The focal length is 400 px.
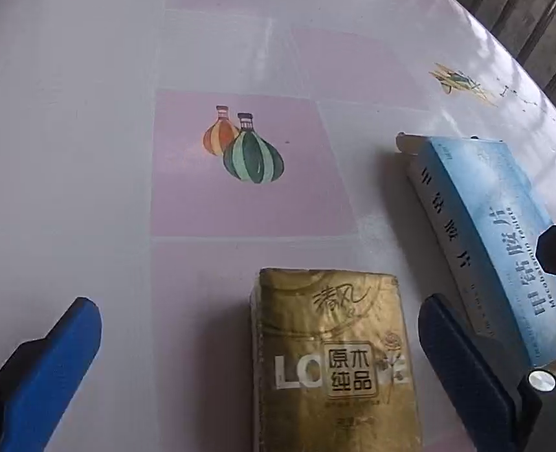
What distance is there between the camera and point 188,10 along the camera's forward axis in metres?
0.26

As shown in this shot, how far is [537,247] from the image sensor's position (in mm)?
143

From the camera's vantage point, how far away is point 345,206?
0.20m

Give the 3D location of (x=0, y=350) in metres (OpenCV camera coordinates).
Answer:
(-0.098, 0.047, 0.113)

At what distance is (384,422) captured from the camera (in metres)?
0.11

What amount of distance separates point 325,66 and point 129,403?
24.0 centimetres

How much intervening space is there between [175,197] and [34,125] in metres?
0.09

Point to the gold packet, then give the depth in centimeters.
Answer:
[337,379], 11.6 centimeters

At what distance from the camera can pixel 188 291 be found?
0.15 metres

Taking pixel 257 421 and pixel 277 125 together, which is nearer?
pixel 257 421

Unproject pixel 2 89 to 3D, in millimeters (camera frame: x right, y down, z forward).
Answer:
(-154, -74, 175)

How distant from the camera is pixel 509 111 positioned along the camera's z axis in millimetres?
310

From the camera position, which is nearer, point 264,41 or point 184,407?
point 184,407

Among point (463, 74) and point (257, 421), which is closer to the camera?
point (257, 421)

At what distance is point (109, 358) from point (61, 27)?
0.22 metres

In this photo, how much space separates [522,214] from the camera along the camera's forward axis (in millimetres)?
182

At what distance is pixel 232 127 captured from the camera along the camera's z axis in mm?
204

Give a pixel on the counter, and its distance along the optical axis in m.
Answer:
(233, 52), 0.245 m

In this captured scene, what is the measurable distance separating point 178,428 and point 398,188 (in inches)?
6.39
